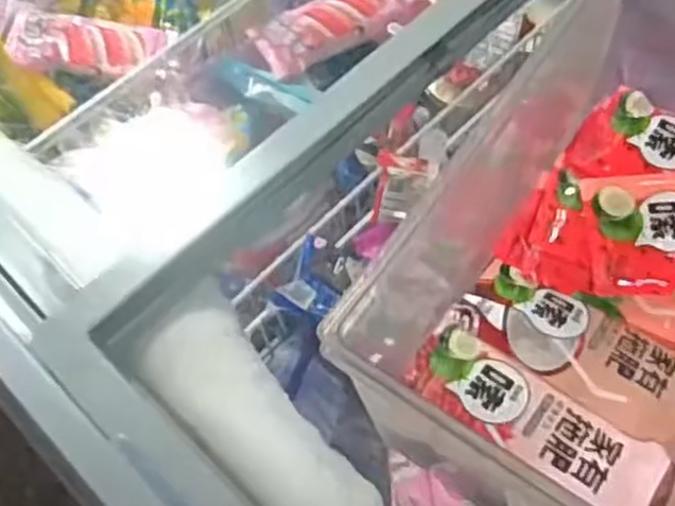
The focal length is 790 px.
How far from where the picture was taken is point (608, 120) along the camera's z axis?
0.49m

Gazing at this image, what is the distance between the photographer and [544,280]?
0.47 metres

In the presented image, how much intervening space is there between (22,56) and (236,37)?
0.744ft

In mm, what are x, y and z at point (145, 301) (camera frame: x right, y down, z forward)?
(-127, 32, 526)

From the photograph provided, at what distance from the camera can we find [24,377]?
500 millimetres

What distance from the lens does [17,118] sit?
2.783ft

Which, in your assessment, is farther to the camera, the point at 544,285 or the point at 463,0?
the point at 463,0

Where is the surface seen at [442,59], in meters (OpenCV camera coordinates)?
(0.082, -0.151, 0.606)

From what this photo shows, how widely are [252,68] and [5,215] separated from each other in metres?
0.34

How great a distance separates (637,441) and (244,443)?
9.11 inches

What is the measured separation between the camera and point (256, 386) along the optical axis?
20.36 inches

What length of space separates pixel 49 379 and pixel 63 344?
0.074ft

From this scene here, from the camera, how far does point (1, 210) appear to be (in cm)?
59.4

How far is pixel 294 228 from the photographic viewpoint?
2.355 feet

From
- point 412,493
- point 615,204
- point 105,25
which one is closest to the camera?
point 615,204

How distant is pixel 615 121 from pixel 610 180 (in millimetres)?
42

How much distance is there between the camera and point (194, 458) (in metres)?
0.48

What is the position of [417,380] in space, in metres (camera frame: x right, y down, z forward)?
(0.044, 0.069, 0.429)

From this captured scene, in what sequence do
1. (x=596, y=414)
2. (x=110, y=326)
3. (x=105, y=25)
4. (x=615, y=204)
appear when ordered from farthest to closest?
(x=105, y=25) → (x=110, y=326) → (x=615, y=204) → (x=596, y=414)

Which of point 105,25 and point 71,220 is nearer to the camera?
point 71,220

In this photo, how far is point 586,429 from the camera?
41.4cm

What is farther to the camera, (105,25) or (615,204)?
(105,25)

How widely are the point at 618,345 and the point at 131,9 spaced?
716 mm
